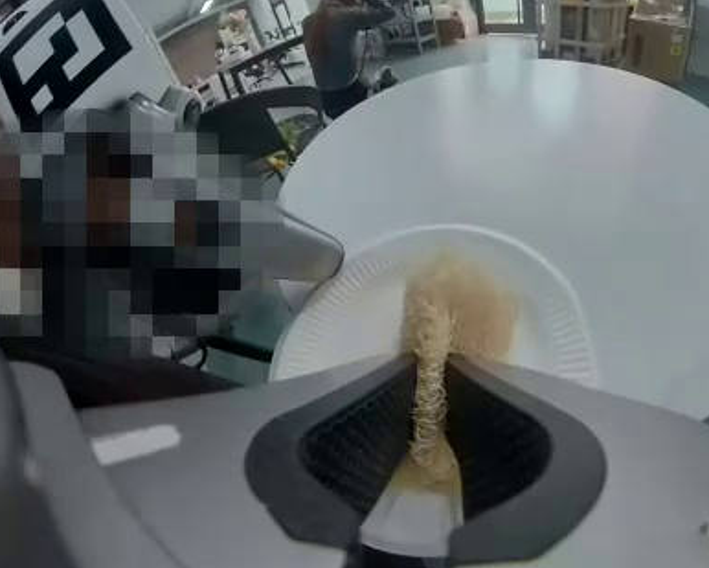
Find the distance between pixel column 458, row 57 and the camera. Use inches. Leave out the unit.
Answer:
88.6
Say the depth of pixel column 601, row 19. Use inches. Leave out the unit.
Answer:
31.1
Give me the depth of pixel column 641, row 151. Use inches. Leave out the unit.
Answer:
5.3
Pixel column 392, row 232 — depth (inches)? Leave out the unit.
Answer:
8.1
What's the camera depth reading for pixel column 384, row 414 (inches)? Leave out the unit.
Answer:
3.9
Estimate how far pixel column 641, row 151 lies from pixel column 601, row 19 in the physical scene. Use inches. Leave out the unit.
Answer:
85.4
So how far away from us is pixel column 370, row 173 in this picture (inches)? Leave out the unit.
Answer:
10.1
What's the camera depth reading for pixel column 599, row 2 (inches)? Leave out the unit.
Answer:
27.6
